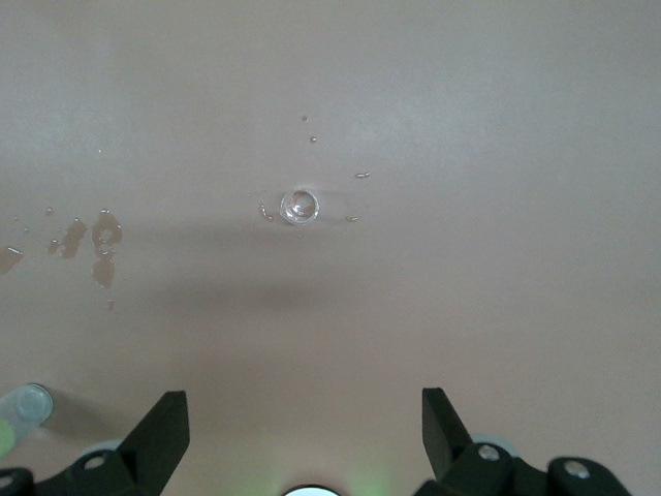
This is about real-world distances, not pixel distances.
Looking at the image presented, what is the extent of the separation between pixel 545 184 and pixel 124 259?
2.142ft

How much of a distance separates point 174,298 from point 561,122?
64.0cm

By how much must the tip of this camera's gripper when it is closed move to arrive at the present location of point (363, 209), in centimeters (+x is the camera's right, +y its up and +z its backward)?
(5.6, 12.0, -43.7)

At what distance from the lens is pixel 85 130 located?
0.585 metres

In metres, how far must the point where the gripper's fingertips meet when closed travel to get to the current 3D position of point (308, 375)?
0.514

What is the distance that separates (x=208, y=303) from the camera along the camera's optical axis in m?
0.634

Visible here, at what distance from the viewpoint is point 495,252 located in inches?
24.00

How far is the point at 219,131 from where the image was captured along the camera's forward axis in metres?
0.582

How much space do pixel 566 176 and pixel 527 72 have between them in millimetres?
160

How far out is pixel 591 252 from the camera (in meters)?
0.607

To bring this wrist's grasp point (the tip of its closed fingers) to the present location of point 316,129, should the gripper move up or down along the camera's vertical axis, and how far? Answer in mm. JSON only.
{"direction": "up", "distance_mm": 234}

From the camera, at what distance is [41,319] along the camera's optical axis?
64.5cm

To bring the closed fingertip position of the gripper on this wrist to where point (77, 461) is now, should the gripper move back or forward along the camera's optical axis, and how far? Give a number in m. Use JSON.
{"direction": "back", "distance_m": 0.059}

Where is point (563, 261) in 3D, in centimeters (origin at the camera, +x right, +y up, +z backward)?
(35.5, -1.9, -61.0)

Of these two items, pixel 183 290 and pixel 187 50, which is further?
pixel 183 290

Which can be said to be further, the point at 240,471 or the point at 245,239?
the point at 240,471

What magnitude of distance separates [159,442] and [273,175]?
50.0 centimetres

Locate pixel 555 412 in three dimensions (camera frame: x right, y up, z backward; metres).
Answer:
(0.370, -0.272, -0.659)

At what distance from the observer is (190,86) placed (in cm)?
57.0

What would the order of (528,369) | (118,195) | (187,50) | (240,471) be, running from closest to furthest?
(187,50)
(118,195)
(528,369)
(240,471)

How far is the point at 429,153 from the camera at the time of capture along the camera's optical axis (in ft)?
1.913

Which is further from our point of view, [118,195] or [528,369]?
[528,369]

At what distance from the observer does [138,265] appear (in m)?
0.624

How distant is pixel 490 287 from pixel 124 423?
65.0 centimetres

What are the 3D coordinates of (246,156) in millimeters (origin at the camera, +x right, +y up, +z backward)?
(-127, 137, -589)

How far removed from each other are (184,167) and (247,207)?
10.9cm

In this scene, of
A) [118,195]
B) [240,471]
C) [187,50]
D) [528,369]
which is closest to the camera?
[187,50]
